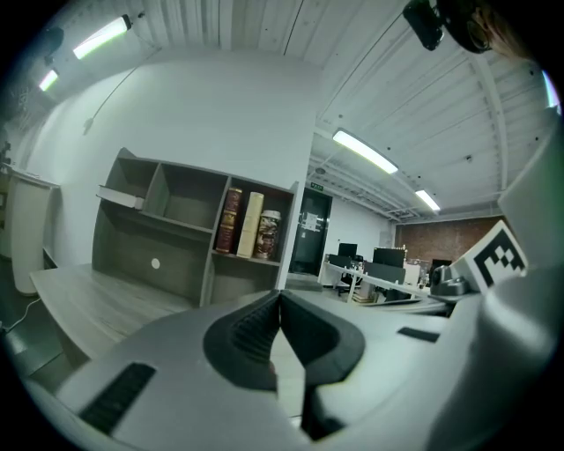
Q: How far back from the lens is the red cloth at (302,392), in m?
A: Not in view.
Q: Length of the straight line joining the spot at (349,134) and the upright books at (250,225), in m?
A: About 1.71 metres.
